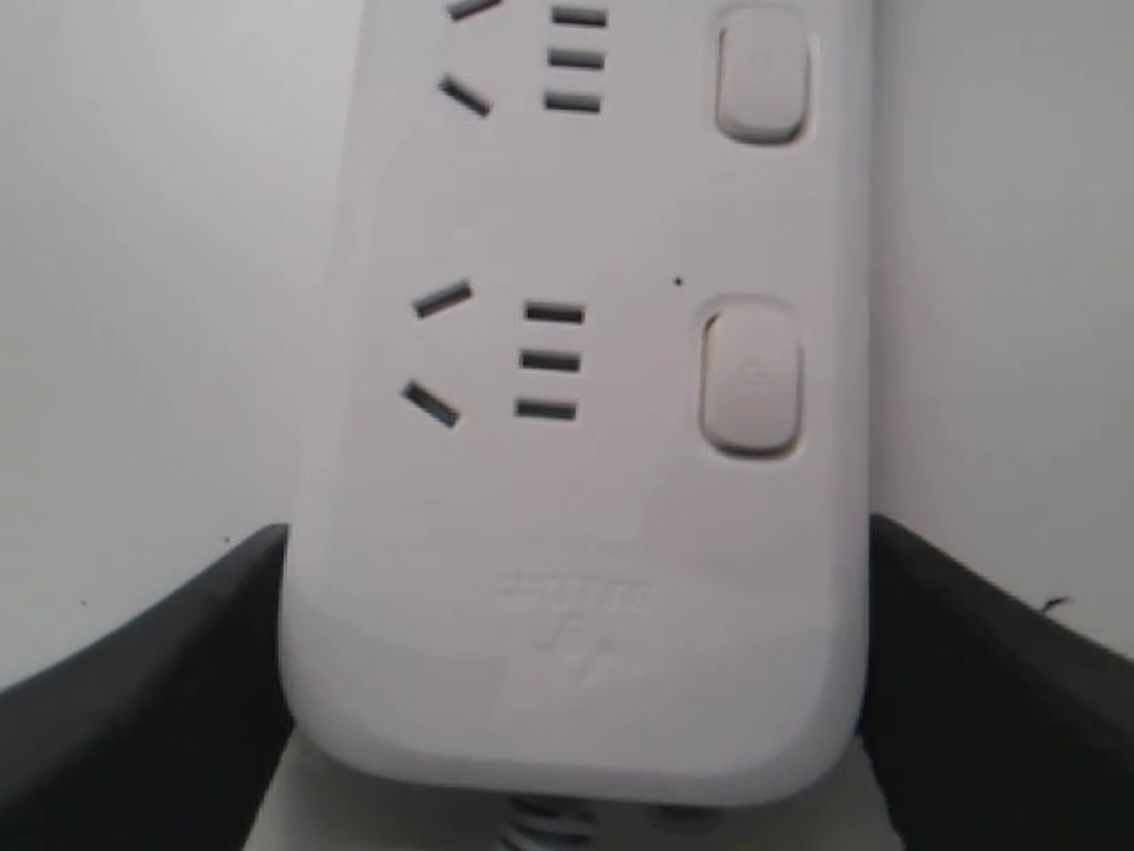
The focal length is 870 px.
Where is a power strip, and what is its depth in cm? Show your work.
Location: (576, 577)
Opposite edges: (317, 399), (867, 403)
Size in pixels = √((867 - 317)² + (403 - 399)²) = 550 px
Actual size ≈ 6.9 cm
Depth = focal length × actual size / size in pixels = 870 × 6.9 / 550 = 10.9 cm
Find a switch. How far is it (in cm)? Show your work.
Location: (762, 84)
Opposite edges: (720, 75), (808, 75)
Size in pixels = 808 - 720 = 88 px
Actual size ≈ 1.2 cm
Depth = focal length × actual size / size in pixels = 870 × 1.2 / 88 = 11.9 cm
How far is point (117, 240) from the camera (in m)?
0.14
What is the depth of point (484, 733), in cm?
9.9
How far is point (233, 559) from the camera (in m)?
0.10
